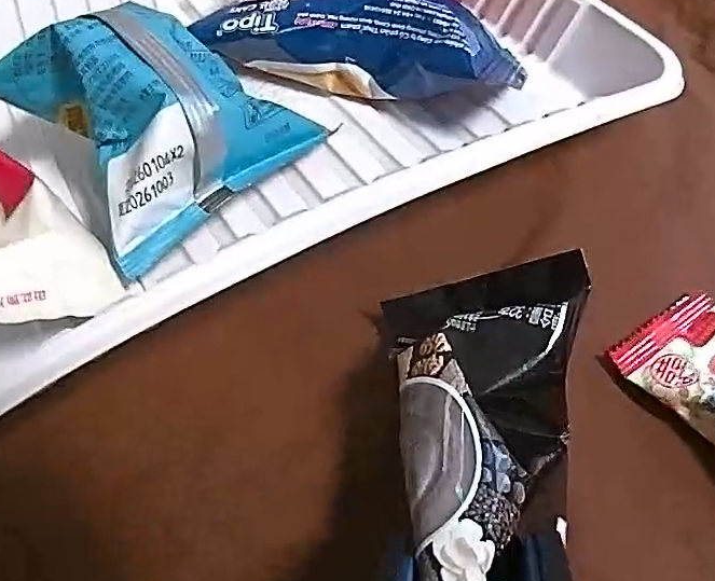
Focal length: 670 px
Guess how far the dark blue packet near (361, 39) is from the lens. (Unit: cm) 22.0 centimetres.
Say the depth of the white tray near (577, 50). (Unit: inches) 9.6 inches.
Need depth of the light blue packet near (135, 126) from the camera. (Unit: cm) 17.4 centimetres.
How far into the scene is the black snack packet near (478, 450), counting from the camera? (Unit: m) 0.103 metres.
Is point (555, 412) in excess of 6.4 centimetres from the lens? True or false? True.
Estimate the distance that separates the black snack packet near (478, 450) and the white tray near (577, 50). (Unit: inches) 7.7 inches.
